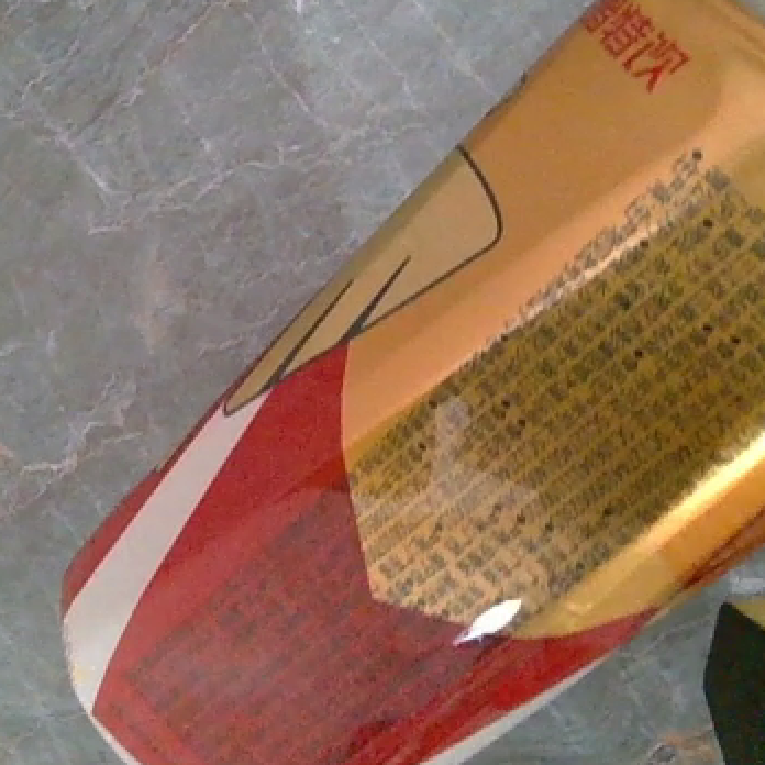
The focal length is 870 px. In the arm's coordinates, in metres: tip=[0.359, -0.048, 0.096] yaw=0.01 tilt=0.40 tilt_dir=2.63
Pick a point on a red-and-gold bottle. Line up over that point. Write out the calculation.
Red-and-gold bottle: pixel (552, 458)
Spot straight below the gripper: (384, 560)
Error right in the picture ≈ 0.020 m
Error up in the picture ≈ 0.017 m
Picture right, in the arm's axes = (cos(yaw), sin(yaw)) = (cos(0.01), sin(0.01)) = (1.000, 0.010)
Picture up, in the arm's axes = (-sin(yaw), cos(yaw)) = (-0.010, 1.000)
Move = error right × picture right + error up × picture up = 0.020 × (1.000, 0.010) + 0.017 × (-0.010, 1.000) = (0.020, 0.017) m
New position = tip + move = (0.359, -0.048) + (0.020, 0.017) = (0.379, -0.031) m
Distance to move = √(0.020² + 0.017²) = 0.026 m
Lined up to begin with (within 0.02 m)? 0.026 ≥ 0.02, so no
